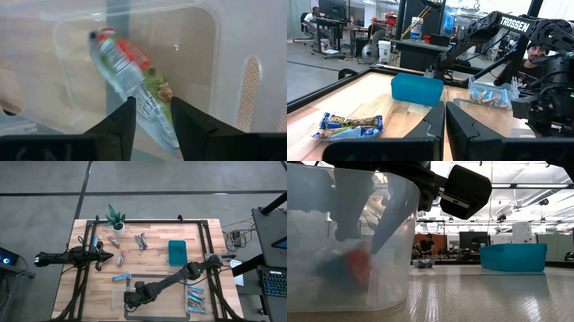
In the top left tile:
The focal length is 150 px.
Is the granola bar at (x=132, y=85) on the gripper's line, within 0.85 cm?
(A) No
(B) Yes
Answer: (A) No
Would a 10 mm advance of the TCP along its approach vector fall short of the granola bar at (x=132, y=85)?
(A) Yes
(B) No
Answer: (A) Yes
